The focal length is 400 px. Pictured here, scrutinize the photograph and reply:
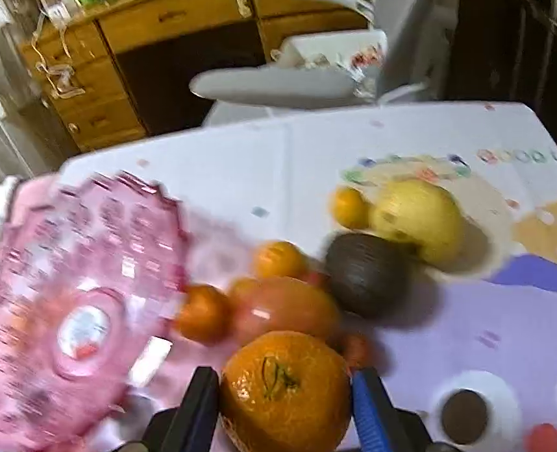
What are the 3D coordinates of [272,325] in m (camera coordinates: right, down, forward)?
(-0.003, 0.060, 0.236)

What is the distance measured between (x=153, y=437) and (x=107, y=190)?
32.7 centimetres

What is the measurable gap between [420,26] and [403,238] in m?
0.379

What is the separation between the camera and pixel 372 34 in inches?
33.03

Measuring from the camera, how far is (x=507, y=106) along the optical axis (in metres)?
0.435

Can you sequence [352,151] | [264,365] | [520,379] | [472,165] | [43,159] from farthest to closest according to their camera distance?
[43,159], [352,151], [472,165], [520,379], [264,365]

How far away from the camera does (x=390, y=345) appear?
27.0 cm

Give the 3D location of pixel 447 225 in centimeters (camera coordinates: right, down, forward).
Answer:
(12.0, -0.3, 26.6)

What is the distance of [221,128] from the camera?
496 mm

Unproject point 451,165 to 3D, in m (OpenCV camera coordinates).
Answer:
(0.177, -0.066, 0.380)

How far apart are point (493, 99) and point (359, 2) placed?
0.407 metres

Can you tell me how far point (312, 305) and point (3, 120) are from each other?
1495mm

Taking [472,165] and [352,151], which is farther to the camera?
[352,151]

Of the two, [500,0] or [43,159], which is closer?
[500,0]

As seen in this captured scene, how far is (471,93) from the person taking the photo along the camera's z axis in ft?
2.829

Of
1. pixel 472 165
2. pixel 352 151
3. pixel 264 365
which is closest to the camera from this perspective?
pixel 264 365

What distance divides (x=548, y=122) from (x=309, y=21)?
73.4cm

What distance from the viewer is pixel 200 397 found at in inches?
3.71

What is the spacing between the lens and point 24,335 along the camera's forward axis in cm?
33.0

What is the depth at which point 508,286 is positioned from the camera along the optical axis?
0.280 meters

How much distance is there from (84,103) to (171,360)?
1295 millimetres

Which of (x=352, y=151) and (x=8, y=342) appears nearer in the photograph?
(x=8, y=342)

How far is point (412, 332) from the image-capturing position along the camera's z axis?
0.274 meters
